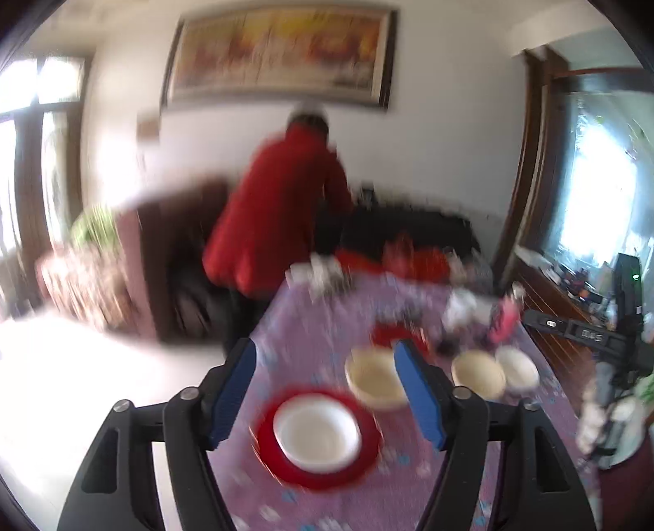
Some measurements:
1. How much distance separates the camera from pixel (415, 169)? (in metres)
I'd say 1.748 m.
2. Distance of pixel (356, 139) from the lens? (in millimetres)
Pixel (356, 139) sits about 1692 mm away.
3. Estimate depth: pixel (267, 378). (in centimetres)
About 46.6 cm from the camera.
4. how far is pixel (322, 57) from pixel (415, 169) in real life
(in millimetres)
I get 1125 mm.
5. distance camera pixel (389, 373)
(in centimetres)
Roughly 52.3 cm from the viewpoint.
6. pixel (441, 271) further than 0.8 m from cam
Yep.
